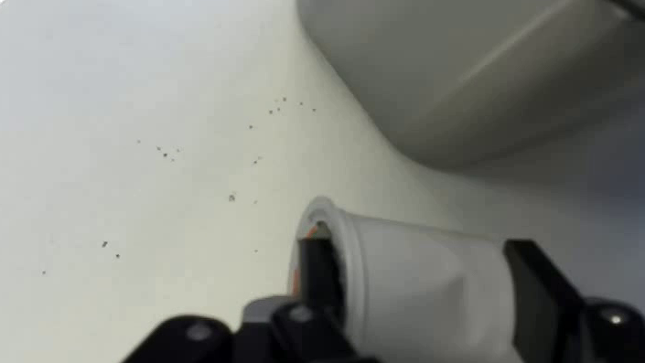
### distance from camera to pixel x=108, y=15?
Approximately 286 millimetres.

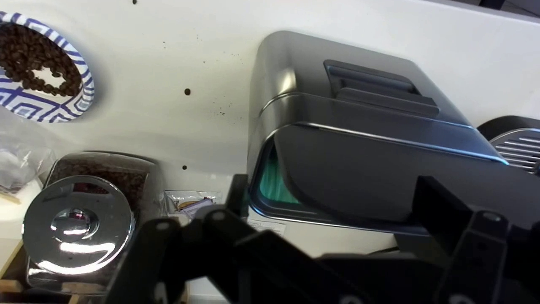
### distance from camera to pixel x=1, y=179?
Approximately 496 millimetres.

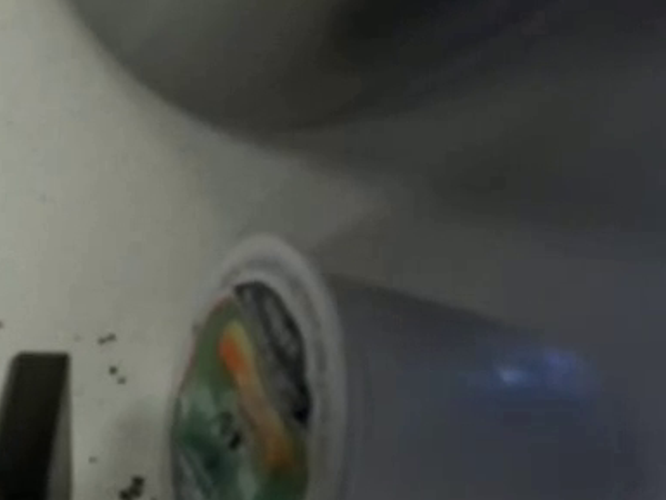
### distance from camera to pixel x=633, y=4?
Approximately 221 millimetres.

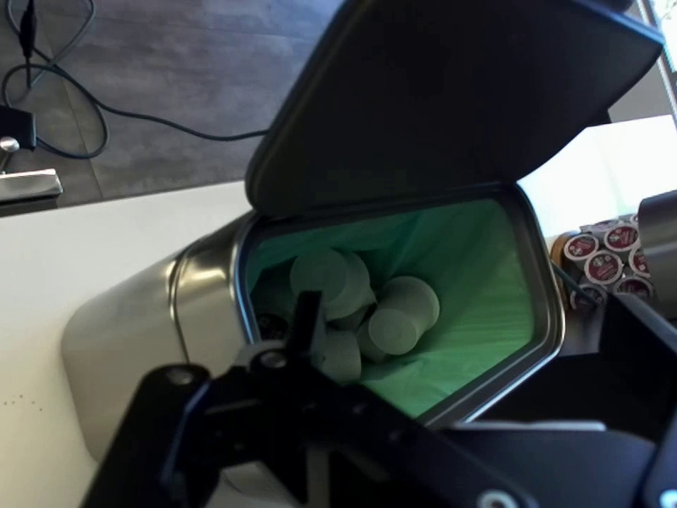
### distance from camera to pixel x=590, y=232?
Approximately 785 millimetres.

